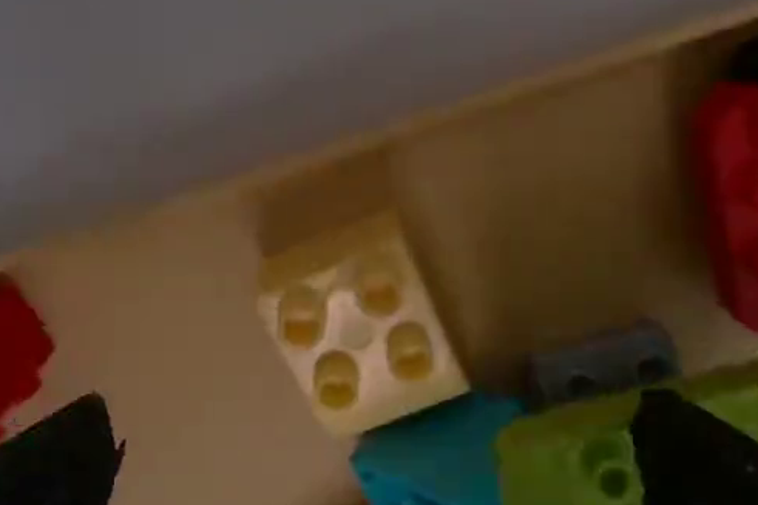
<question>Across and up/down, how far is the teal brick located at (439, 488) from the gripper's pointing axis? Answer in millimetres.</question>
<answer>right: 13 mm and down: 35 mm</answer>
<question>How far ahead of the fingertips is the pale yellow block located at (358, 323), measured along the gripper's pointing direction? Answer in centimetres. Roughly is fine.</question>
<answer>3 cm</answer>
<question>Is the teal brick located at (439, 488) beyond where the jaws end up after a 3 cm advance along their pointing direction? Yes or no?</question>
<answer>no</answer>
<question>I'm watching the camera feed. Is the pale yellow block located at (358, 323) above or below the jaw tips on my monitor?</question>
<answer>above</answer>
